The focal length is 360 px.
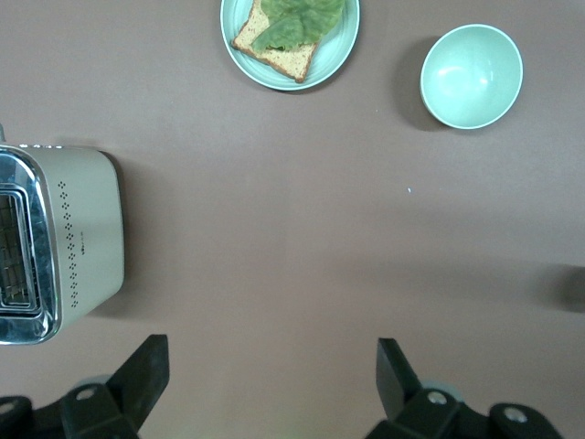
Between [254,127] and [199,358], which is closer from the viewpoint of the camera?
[254,127]

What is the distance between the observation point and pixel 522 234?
0.56 m

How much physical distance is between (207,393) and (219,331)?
0.420ft

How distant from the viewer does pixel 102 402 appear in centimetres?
10.1

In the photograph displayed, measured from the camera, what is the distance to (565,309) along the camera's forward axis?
58.2cm

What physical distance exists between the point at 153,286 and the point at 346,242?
342 mm

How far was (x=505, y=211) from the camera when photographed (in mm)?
558

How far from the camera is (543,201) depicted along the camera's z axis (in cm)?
55.2

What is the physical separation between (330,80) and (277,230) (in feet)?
0.81

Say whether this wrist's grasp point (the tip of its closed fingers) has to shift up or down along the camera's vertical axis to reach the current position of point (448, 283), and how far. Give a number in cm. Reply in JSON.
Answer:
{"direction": "down", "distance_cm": 3.7}

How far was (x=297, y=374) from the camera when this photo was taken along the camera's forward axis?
630 millimetres

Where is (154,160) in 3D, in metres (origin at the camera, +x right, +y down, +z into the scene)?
(-0.228, -0.102, 0.572)

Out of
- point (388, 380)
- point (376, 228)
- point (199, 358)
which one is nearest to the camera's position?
point (388, 380)

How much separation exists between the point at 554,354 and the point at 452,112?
0.45m

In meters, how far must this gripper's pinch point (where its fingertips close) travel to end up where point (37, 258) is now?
0.40

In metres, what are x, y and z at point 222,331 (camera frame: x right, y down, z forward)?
(-0.128, 0.190, 0.622)

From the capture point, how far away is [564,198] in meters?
0.55

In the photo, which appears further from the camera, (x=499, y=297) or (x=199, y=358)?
(x=199, y=358)

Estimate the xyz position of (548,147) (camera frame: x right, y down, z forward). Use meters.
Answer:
(0.388, -0.116, 0.537)

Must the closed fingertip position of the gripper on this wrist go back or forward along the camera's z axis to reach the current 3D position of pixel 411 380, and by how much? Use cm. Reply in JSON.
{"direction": "back", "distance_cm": 4.8}

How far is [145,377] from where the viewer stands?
129mm

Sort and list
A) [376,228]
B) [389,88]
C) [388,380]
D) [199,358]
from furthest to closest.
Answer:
[199,358] > [376,228] > [389,88] > [388,380]

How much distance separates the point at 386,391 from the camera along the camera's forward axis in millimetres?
134

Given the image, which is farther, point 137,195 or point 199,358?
point 199,358

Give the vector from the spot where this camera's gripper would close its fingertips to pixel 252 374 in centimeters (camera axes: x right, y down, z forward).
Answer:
(-6.6, 20.9, 47.1)

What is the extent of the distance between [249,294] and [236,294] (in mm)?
24

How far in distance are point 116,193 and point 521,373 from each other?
0.74 metres
